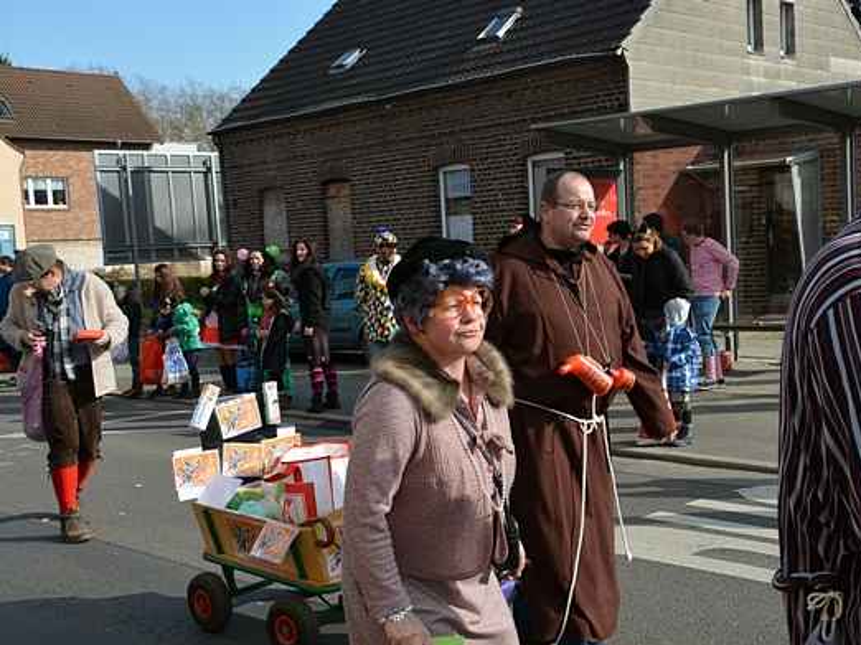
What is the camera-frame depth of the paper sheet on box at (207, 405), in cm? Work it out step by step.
Edges: (214, 384), (195, 430)
Real span across the view: about 25.6 cm
Apparent span = sqrt((214 - 195)^2 + (430 - 384)^2) = 50 px
Focal length: about 1140 px
Distance = focal length * real span / apparent span = 1140 * 25.6 / 50 = 583.7 cm
